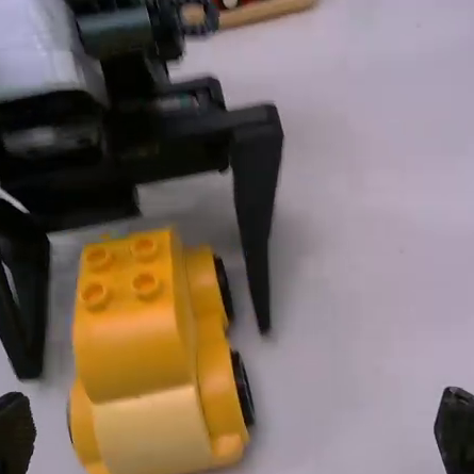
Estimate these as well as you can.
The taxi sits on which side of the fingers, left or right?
Left

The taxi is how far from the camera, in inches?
4.9 in

